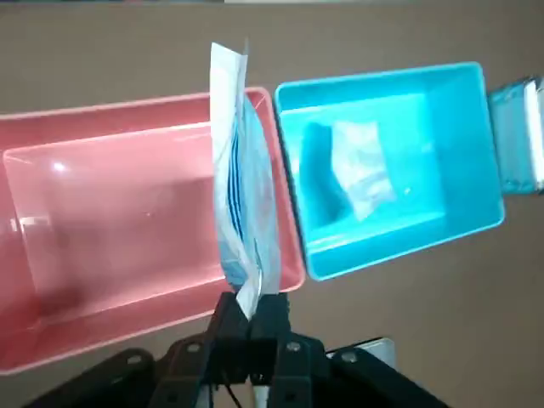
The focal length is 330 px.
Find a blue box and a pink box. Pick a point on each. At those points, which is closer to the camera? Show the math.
Blue box: at (391, 246), depth ≈ 47.0 cm
Pink box: at (111, 111), depth ≈ 33.6 cm
Depths: 33.6 < 47.0
Closer to the camera: pink box
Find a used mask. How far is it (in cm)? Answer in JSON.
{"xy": [357, 166], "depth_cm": 49.2}
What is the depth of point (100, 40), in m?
0.413
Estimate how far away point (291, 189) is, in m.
0.397
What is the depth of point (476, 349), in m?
0.605
